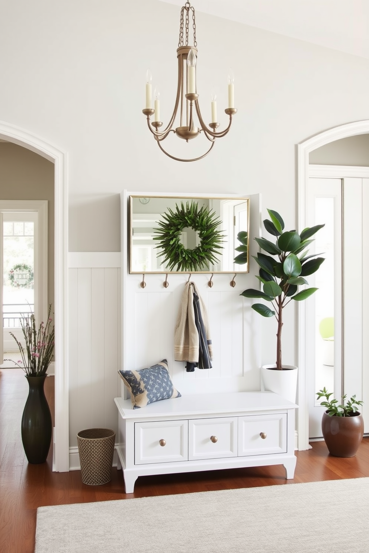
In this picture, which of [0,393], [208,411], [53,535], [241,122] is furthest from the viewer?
[0,393]

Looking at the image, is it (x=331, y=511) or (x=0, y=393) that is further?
(x=0, y=393)

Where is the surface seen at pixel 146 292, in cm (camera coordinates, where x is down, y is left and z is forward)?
(11, 26, 358)

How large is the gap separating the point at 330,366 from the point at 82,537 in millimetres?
2471

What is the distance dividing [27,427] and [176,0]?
10.3 ft

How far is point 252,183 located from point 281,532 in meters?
2.34

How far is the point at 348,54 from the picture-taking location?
4.04 metres

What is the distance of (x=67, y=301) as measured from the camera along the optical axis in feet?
11.6

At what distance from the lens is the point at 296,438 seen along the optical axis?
396cm

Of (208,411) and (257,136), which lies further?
(257,136)

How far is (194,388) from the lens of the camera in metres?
3.65

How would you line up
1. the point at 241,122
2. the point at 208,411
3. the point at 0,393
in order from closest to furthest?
the point at 208,411, the point at 241,122, the point at 0,393

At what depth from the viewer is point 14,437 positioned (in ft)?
13.8

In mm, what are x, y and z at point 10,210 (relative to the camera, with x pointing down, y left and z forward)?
(-867, 2298, 6914)

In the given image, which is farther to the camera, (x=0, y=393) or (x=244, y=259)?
(x=0, y=393)

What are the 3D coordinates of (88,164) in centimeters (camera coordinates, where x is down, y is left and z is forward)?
(-77, 66, 360)

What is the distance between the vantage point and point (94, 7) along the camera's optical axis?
3.60m

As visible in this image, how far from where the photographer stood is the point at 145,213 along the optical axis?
11.6ft

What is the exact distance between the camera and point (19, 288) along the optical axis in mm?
8656

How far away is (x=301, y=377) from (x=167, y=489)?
1.34m

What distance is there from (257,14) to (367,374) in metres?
2.94

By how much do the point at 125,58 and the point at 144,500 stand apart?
2.89m

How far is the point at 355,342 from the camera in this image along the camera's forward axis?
171 inches
